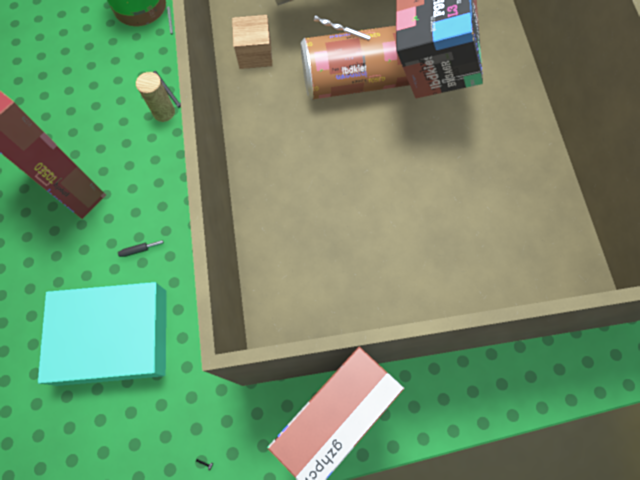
lens-to-can located at [351, 63] distance	554mm
viewer distance to the plug located at [137, 248]	545mm
camera-to-cylinder located at [155, 96] distance	560mm
real distance the cylinder located at [155, 96] to the cube located at [252, 41]	127mm
the cube located at [252, 41] depth estimate	589mm
